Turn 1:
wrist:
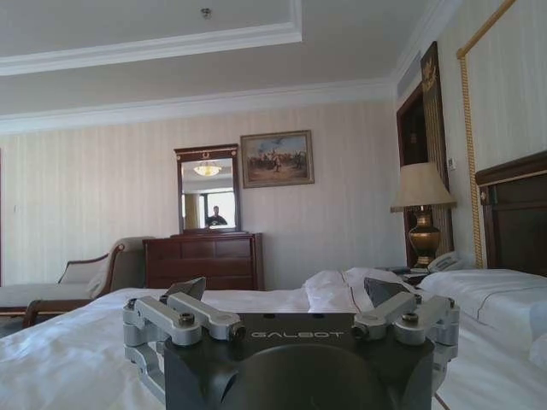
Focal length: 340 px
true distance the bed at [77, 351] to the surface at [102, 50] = 2.87 meters
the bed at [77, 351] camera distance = 0.96 meters
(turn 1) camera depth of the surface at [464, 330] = 1.06 meters
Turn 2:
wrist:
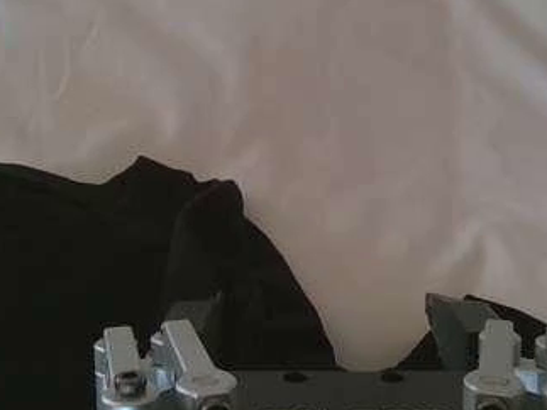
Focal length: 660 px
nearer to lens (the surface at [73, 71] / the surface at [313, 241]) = the surface at [313, 241]
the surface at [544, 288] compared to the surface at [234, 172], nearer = the surface at [544, 288]
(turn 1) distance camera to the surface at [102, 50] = 2.97 meters
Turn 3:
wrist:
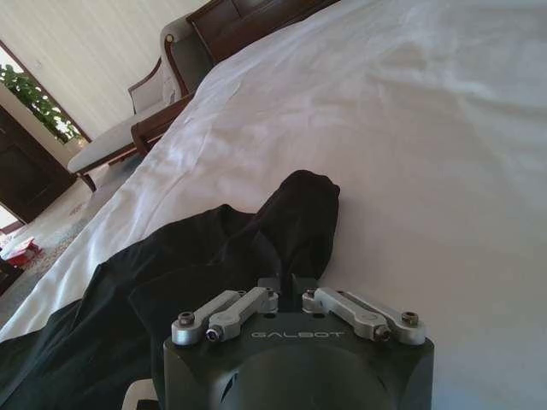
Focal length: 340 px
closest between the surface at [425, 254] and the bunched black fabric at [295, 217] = the surface at [425, 254]
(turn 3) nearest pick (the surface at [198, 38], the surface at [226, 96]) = the surface at [226, 96]
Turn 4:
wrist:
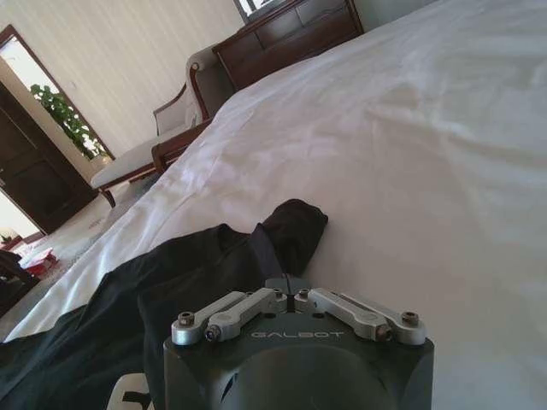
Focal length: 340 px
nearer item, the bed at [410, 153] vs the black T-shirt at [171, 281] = the black T-shirt
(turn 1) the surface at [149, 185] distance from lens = 3.96 meters
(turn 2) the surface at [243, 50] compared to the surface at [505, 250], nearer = the surface at [505, 250]
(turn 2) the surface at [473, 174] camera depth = 0.32 meters
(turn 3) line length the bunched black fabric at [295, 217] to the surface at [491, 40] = 0.34 meters
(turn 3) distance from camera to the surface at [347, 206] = 0.31 meters
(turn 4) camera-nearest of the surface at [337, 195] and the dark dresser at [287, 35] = the surface at [337, 195]
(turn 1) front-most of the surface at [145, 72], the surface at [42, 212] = the surface at [145, 72]
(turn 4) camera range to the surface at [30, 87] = 4.21 meters
